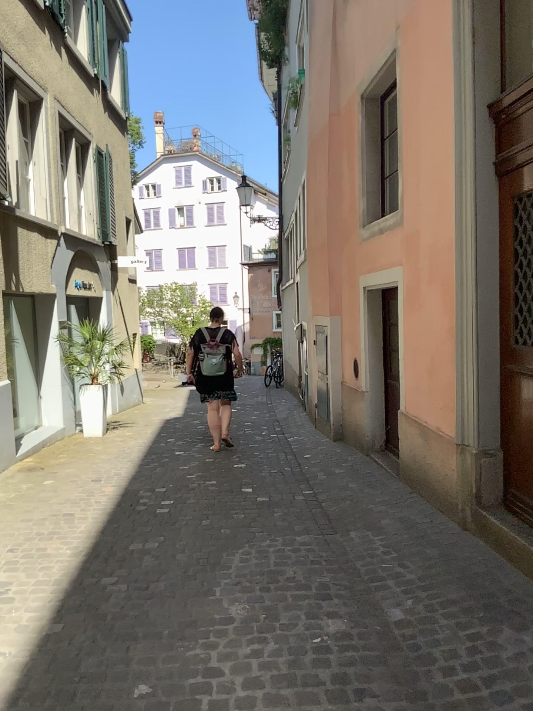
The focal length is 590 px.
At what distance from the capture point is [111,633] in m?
2.60

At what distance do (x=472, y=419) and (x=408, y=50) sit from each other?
8.94ft

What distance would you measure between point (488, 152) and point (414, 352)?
1555 mm

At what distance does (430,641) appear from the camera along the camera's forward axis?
8.07 feet

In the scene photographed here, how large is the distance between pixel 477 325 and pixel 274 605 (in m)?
1.94

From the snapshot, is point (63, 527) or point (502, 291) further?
point (63, 527)

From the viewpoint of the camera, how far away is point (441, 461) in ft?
12.8

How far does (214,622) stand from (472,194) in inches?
106

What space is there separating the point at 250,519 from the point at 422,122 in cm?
302

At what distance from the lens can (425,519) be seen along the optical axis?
3.86 meters

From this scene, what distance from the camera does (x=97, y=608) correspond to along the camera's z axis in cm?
283

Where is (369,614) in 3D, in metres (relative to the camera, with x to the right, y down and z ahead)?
(0.47, 1.20, 2.73)

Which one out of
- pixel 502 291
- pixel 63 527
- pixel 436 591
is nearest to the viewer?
pixel 436 591

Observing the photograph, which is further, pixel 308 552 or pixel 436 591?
pixel 308 552

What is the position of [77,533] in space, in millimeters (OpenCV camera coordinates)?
(-1258, 1191, 3922)

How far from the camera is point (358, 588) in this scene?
300 cm

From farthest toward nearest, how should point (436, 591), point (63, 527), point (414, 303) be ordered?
point (414, 303) → point (63, 527) → point (436, 591)

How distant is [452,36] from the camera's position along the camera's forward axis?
134 inches

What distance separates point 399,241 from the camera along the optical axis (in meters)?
4.65

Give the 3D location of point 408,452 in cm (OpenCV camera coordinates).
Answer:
(109, 77, 458)

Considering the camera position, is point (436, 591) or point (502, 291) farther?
point (502, 291)

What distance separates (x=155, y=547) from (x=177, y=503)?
0.95m

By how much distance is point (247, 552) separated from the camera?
11.6ft
